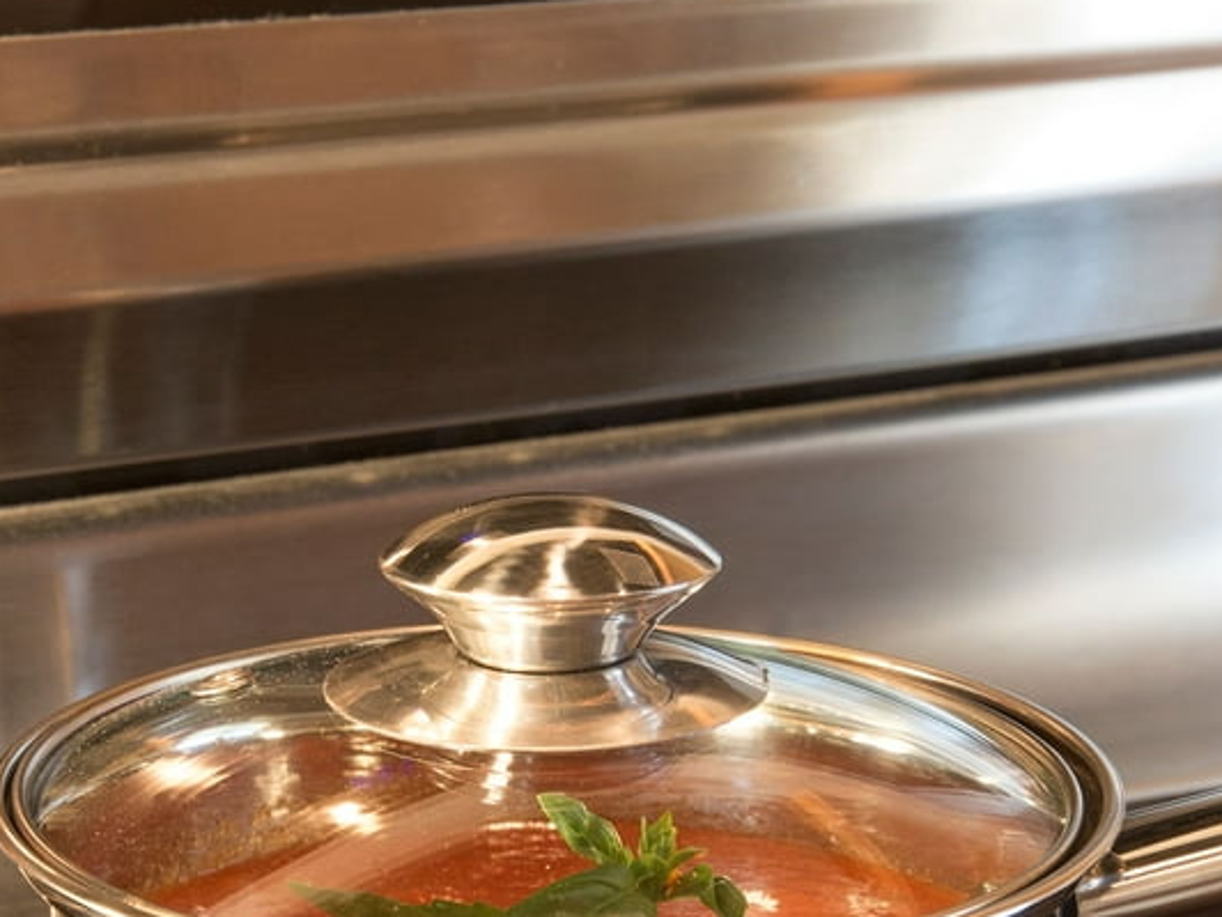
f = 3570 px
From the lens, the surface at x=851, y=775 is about 23.2in away.
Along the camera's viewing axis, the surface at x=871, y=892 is 22.2in out.
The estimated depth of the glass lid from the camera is 22.4in.
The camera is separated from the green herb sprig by 20.8in.
